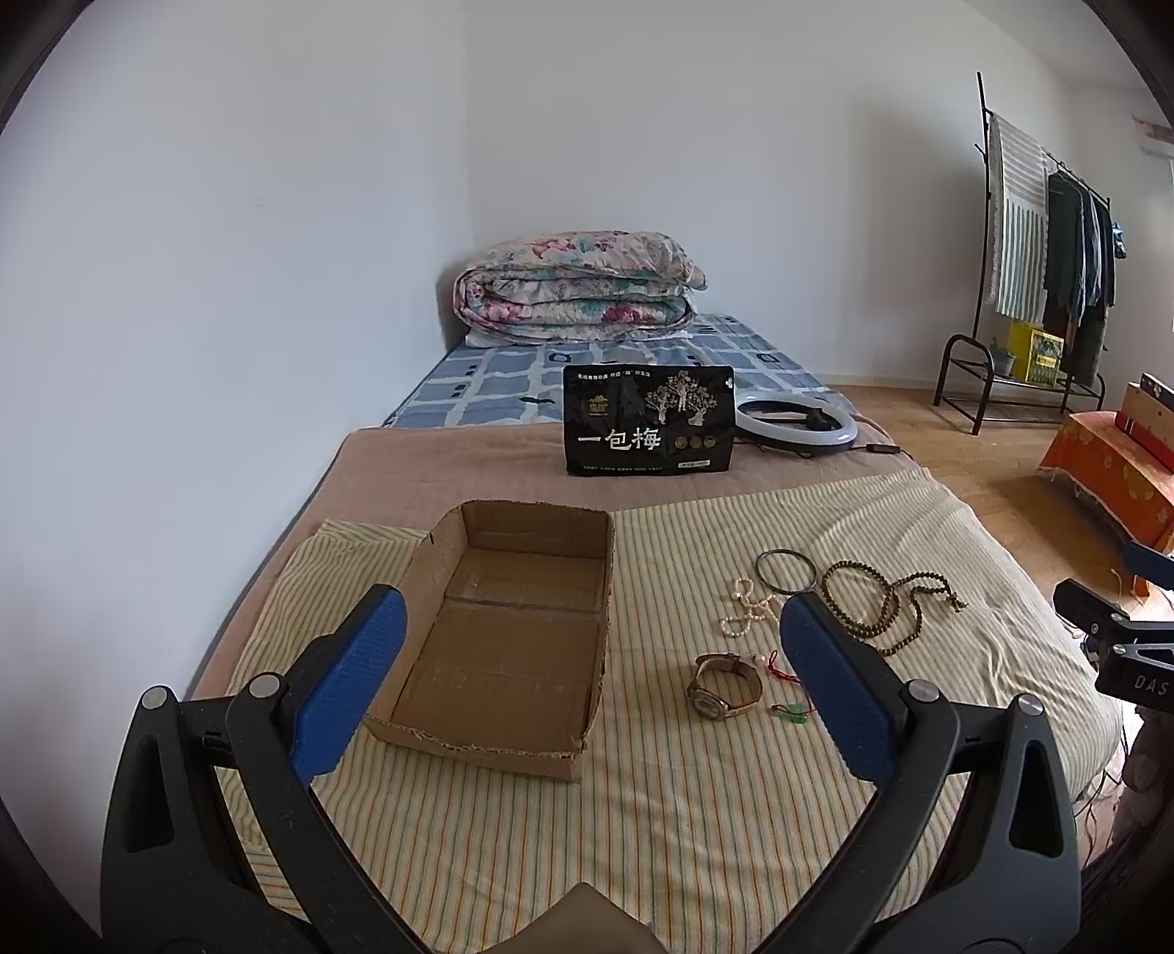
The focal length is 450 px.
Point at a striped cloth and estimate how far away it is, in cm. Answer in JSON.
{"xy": [703, 826], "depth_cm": 22.7}
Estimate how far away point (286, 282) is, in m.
0.51
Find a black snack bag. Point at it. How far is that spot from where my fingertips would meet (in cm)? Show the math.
Where the fingertips would meet: pixel (587, 582), depth: about 13.1 cm
Black snack bag: pixel (629, 419), depth: about 60.9 cm
Ahead = object depth - fingertip depth = 60.9 - 13.1 = 47.8 cm
Right of the fingertips: about 5.6 cm
Down from the fingertips: about -9.5 cm
Total distance = sqrt(ahead^2 + right^2 + down^2) = sqrt(47.8^2 + 5.6^2 + (-9.5)^2) = 49.1 cm
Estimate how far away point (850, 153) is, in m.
1.38
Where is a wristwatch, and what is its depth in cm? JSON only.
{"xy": [706, 704], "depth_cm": 30.8}
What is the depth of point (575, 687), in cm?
33.4
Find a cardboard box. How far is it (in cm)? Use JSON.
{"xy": [495, 680], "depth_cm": 33.8}
